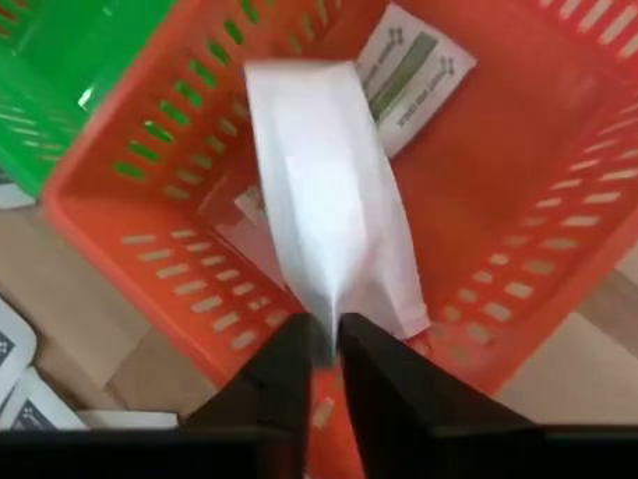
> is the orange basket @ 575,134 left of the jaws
no
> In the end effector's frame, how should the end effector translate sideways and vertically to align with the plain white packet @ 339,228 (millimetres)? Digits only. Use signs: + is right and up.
[3, 22]
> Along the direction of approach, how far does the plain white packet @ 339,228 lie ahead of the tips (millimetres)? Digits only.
12
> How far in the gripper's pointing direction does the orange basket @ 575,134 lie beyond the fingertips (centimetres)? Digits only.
4.9
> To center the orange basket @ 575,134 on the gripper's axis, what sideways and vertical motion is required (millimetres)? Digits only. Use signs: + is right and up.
[80, 41]
